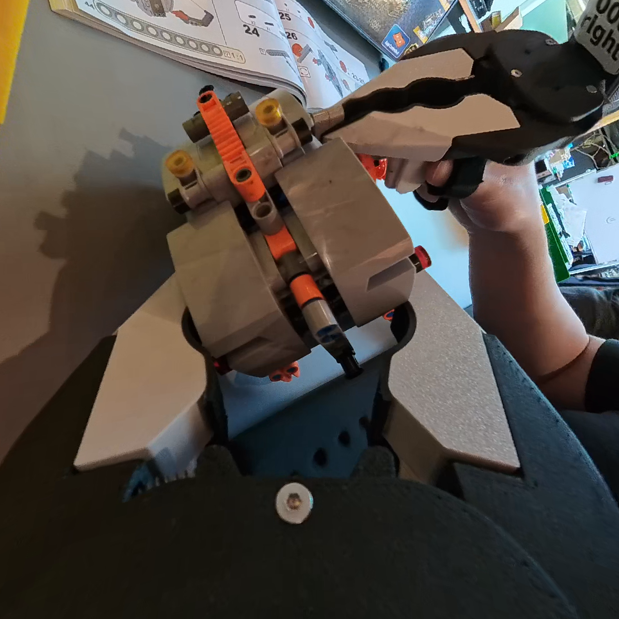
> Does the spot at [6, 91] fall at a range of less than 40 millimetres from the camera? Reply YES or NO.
NO
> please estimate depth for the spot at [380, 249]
83 millimetres
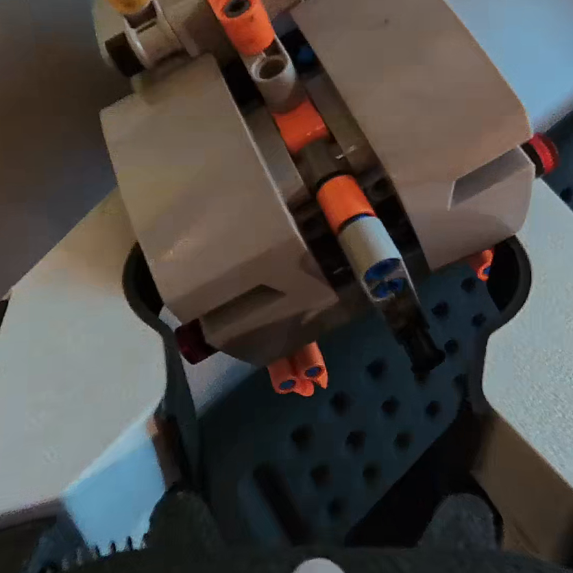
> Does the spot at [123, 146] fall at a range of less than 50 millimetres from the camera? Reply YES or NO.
NO
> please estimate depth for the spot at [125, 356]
84 millimetres
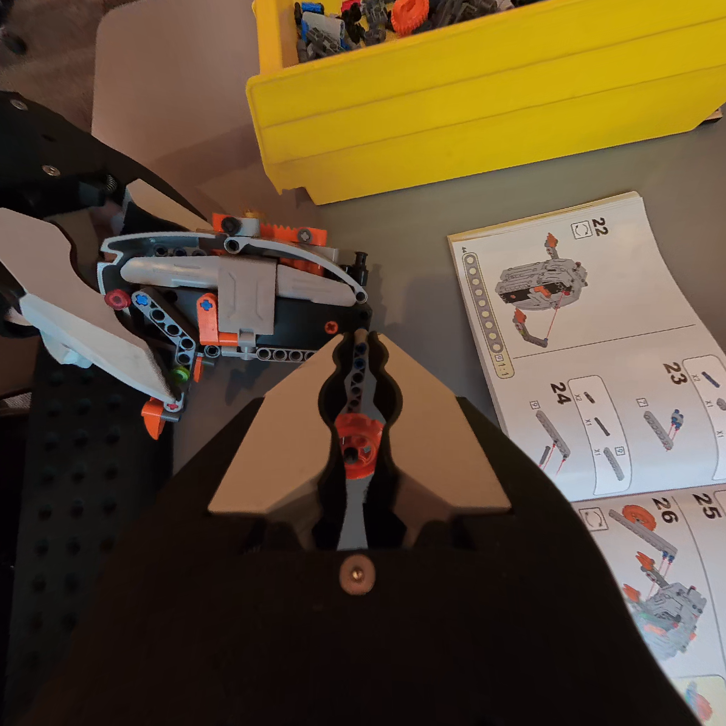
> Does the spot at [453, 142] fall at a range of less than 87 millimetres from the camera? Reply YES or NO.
NO
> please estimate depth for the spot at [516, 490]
67 millimetres
